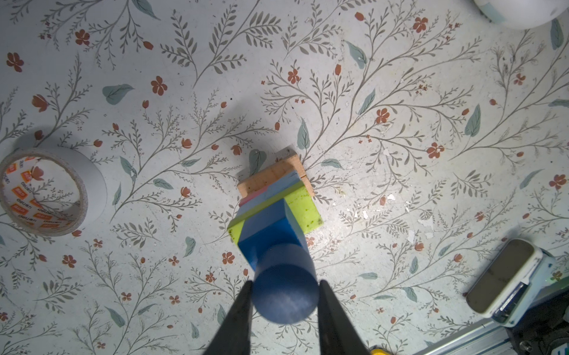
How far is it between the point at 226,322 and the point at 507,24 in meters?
0.31

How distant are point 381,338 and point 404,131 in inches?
10.81

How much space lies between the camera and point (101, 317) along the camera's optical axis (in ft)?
0.89

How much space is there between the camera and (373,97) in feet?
0.72

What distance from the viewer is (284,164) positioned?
22.0cm

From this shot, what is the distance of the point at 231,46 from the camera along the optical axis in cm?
20.7

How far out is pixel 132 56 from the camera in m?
0.21

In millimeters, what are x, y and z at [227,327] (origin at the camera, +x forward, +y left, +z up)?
(67, 19, -47)

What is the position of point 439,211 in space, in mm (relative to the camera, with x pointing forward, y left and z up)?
(250, -194, -39)

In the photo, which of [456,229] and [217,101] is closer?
[217,101]

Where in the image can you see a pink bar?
(250, 197)

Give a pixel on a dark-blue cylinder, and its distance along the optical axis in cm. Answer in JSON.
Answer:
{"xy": [285, 299], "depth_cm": 8.7}

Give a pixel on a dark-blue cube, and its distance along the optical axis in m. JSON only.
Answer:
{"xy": [265, 237], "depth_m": 0.106}

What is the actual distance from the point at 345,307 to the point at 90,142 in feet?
1.21

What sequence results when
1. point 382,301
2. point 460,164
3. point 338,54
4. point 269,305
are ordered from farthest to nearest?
point 382,301 > point 460,164 > point 338,54 > point 269,305

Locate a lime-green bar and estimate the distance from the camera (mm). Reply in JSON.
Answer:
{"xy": [304, 209], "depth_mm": 136}

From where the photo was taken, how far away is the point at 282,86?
0.22 meters

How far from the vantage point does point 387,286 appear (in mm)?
272

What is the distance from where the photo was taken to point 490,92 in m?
0.22

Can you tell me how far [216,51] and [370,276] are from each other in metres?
0.31

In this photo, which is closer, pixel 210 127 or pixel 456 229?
pixel 210 127
